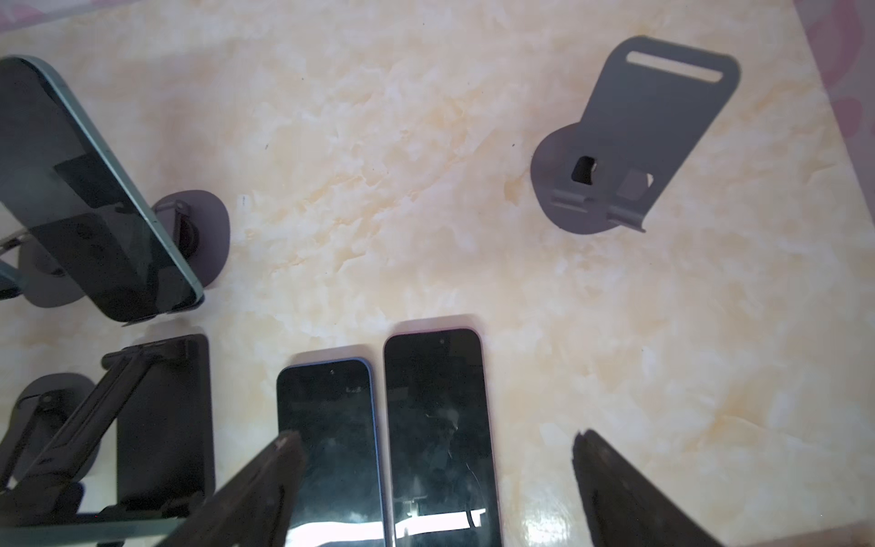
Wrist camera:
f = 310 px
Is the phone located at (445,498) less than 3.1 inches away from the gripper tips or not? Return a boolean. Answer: False
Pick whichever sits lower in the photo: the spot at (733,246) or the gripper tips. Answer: The gripper tips
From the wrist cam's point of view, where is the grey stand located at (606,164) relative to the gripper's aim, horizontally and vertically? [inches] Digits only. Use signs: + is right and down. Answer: 4.0, -2.4
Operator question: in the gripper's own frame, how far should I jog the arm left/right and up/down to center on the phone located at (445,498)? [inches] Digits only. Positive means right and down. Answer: 0.3, 5.1
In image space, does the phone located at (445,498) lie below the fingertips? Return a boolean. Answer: True
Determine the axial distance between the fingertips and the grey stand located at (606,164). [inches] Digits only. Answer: 4.8
